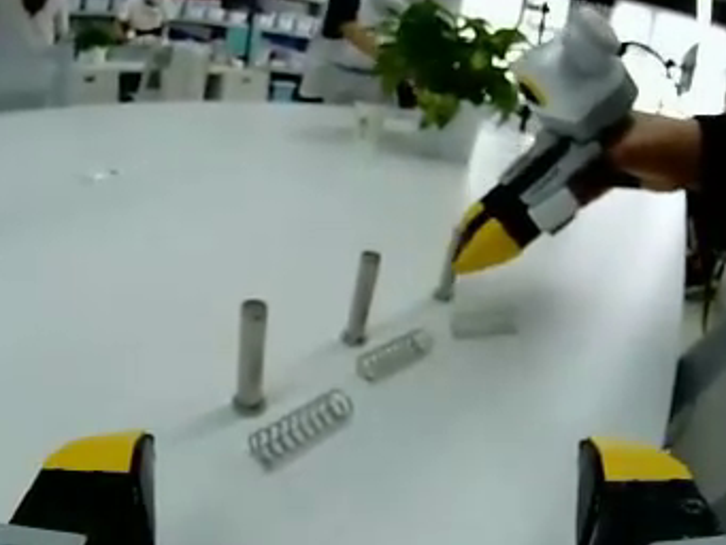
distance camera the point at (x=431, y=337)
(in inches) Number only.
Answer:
11.7
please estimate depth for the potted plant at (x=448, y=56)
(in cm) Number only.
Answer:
77.9
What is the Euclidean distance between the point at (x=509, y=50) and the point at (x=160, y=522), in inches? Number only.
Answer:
34.8
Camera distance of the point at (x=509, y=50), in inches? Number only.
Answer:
29.8
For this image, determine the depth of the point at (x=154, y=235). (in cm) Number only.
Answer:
36.0
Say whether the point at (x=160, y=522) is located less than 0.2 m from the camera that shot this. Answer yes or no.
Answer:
Yes
